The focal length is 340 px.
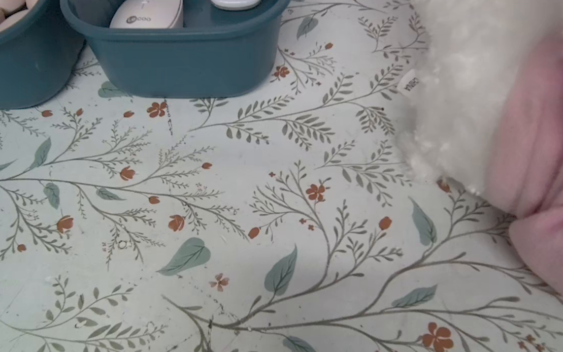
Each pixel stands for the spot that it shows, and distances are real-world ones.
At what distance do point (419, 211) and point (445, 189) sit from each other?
0.025 m

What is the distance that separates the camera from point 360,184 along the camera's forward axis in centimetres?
24.7

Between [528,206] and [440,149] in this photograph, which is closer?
[528,206]

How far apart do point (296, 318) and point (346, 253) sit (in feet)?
0.168

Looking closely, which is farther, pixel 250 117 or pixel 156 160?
pixel 250 117

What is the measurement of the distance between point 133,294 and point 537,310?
0.765 feet

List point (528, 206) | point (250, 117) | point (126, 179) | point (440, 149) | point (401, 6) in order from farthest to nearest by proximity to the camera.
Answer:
point (401, 6) → point (250, 117) → point (126, 179) → point (440, 149) → point (528, 206)

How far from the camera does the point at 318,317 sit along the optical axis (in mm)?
194

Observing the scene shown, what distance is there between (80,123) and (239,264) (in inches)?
6.81

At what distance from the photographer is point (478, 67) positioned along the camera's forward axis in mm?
188

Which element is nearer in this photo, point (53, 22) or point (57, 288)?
point (57, 288)

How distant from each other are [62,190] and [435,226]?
257 millimetres

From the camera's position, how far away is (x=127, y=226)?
0.709ft

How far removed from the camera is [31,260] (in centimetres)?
19.8

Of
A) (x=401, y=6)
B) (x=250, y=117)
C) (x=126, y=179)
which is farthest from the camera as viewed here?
(x=401, y=6)

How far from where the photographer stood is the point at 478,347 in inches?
7.59

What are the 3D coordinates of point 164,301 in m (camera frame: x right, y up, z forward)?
(-0.071, -0.071, 0.191)

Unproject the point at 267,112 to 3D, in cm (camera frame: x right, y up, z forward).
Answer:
(-1.4, 4.6, 28.0)

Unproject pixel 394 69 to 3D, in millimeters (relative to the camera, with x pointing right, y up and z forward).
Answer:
(90, 80, 312)

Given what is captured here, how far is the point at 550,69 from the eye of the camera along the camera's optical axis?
0.531 ft

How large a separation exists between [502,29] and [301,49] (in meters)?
0.167

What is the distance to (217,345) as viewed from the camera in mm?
181

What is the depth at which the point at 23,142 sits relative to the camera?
0.820 feet
